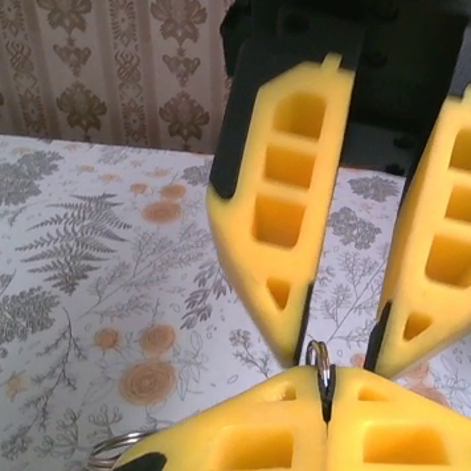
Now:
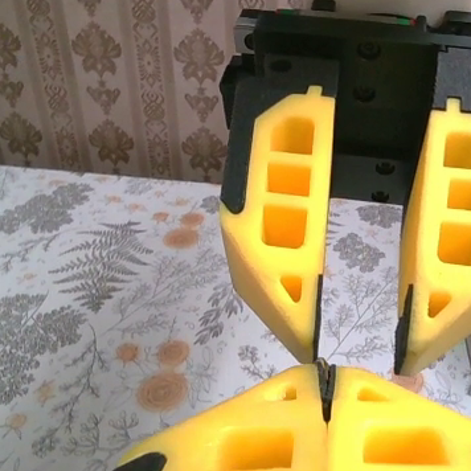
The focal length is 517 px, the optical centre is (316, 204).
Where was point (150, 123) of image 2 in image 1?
[124, 87]
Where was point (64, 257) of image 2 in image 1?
[32, 232]
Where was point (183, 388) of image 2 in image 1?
[170, 377]
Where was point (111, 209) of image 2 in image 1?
[84, 180]
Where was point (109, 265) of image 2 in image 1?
[83, 241]
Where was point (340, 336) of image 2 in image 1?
[338, 318]
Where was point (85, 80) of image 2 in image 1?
[51, 37]
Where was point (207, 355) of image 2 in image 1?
[195, 340]
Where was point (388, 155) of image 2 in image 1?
moved
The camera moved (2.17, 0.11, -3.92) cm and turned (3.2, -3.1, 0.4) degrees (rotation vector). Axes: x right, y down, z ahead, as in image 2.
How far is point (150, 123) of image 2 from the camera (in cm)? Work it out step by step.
Same point in image 1: (124, 87)
Lens distortion: small
With the camera's turn undone = (124, 87) rotated by (-3.2, 3.1, -0.4) degrees = (156, 120)
Shift in x = 156 - 150 = 6 px, too small to triangulate
Depth: about 74.1 cm
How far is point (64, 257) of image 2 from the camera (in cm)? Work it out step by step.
Same point in image 1: (32, 232)
Lens distortion: small
With the camera's turn undone = (32, 232) rotated by (-3.2, 3.1, -0.4) degrees = (66, 262)
Shift in y = 262 - 257 = 5 px, too small to triangulate
Depth: about 55.4 cm
